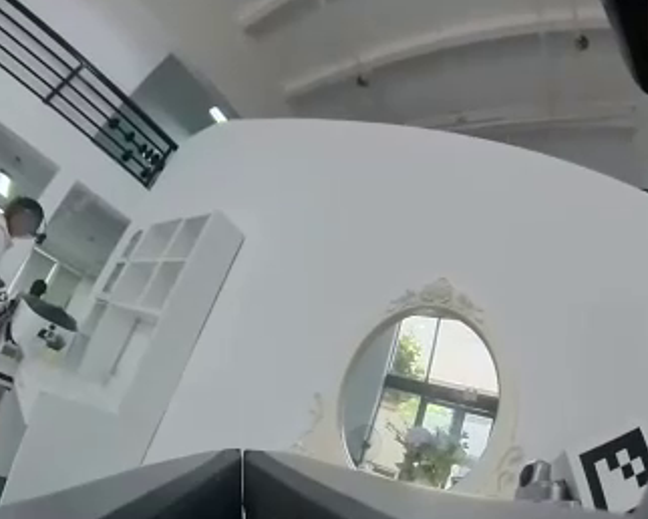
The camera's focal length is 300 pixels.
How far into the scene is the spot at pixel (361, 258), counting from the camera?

123.7 cm

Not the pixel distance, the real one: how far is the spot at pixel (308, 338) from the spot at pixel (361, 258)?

38.0 cm

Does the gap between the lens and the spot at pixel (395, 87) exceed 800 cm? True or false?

False

